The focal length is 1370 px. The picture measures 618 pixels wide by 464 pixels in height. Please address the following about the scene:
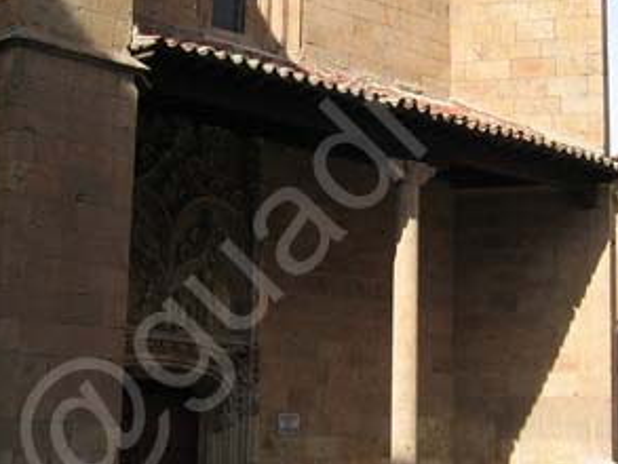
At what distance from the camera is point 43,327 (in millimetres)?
10828

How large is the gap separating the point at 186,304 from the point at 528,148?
420cm

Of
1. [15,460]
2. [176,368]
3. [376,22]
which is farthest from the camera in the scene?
[376,22]

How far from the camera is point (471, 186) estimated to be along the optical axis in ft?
55.3

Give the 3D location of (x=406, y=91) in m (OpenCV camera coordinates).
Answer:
(1.17, -1.69, 16.39)

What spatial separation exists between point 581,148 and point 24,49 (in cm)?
742

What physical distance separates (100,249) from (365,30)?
19.5ft

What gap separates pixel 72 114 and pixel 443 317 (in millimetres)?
6815

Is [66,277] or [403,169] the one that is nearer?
[66,277]

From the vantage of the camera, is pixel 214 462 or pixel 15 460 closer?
pixel 15 460

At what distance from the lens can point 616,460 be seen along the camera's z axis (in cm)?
1622

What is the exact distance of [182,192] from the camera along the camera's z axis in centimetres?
1377

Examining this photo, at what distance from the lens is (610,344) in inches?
635

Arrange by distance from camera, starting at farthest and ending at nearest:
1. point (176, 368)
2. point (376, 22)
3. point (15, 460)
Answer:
point (376, 22) → point (176, 368) → point (15, 460)

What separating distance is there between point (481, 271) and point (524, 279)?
55cm

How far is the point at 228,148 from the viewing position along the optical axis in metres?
14.3

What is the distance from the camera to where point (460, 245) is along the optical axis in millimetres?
16966

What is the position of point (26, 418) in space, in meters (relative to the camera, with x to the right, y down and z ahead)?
(-2.16, 1.43, 10.60)

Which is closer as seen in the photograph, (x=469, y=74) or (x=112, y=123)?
(x=112, y=123)

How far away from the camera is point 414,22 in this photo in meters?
16.8

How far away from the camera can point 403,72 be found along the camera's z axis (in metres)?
16.5

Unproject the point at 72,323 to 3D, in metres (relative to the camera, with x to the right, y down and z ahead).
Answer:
(-1.88, 0.73, 11.02)

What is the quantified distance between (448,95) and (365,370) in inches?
149
